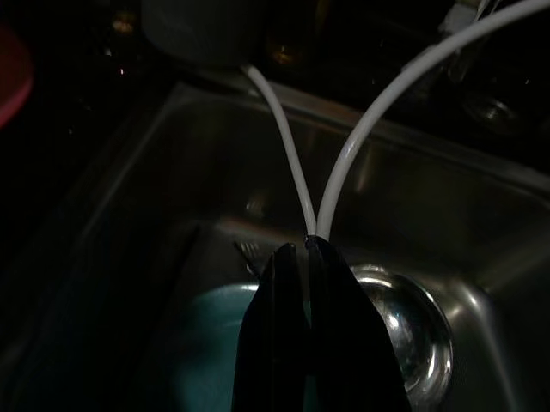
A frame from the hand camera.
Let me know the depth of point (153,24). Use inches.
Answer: 11.2 in
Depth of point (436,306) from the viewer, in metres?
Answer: 0.383 m
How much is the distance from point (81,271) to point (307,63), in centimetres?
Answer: 28.9 cm
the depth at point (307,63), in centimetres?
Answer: 36.3 cm
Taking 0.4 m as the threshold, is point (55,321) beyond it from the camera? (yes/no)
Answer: no
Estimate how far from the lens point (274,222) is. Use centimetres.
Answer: 42.9 cm
